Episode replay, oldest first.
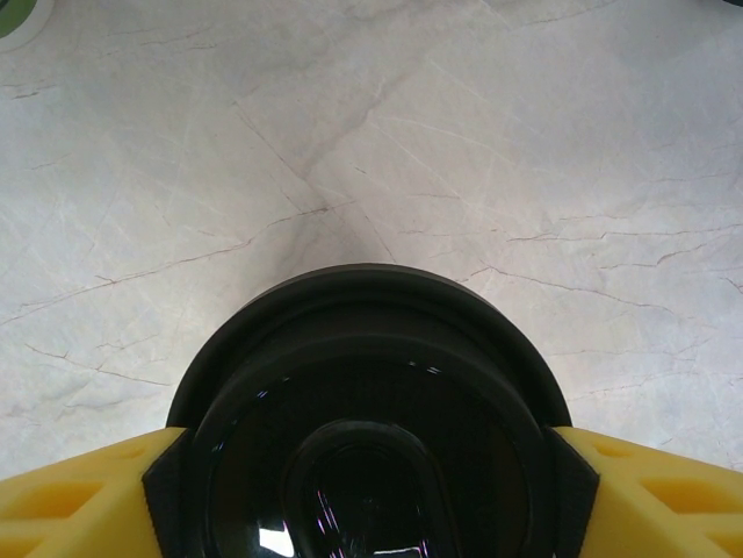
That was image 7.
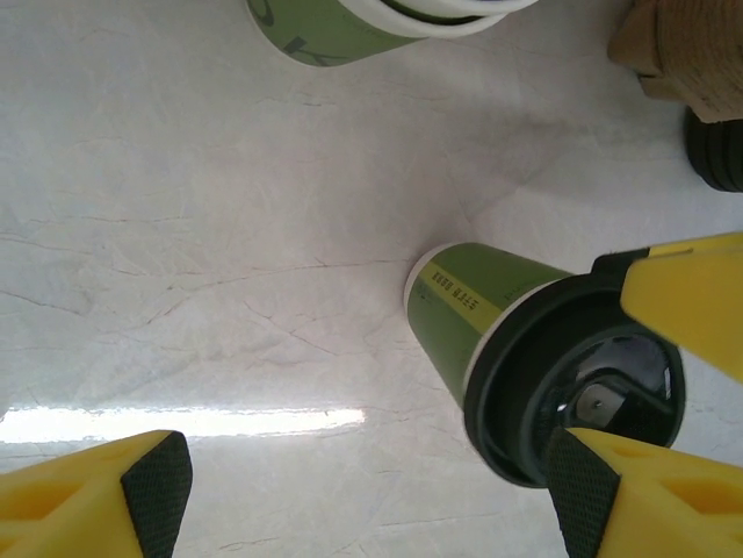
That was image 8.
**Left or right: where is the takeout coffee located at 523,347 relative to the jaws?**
Right

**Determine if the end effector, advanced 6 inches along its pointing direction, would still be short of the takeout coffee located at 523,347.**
No

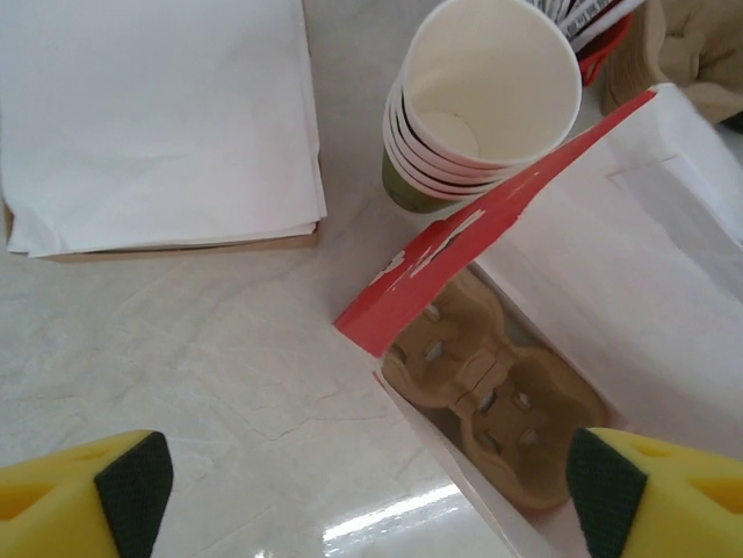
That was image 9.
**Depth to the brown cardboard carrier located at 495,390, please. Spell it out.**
Fourteen inches

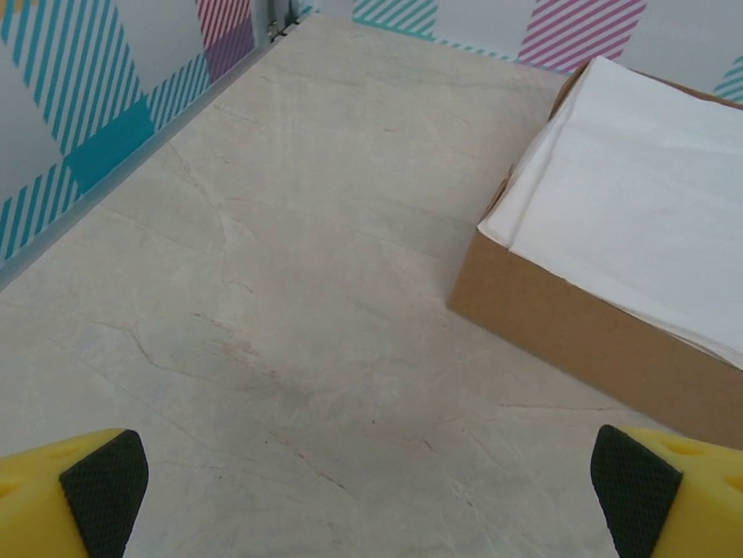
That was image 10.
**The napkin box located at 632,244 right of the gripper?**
Yes

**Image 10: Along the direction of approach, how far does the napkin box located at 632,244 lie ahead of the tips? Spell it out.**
Four inches

